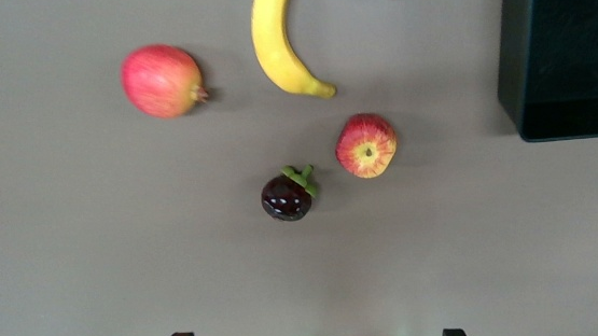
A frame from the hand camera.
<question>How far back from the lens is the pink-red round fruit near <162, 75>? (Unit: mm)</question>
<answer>The camera is 416 mm from the pink-red round fruit near <162, 75>.</answer>
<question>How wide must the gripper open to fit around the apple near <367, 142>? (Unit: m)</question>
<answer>Looks like 0.060 m.</answer>
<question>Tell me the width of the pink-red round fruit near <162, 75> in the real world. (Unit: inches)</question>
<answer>About 3.0 in.</answer>
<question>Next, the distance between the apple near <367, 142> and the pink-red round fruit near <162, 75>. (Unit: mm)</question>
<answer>approx 220 mm</answer>
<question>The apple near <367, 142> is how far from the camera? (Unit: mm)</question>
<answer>Depth: 449 mm.</answer>
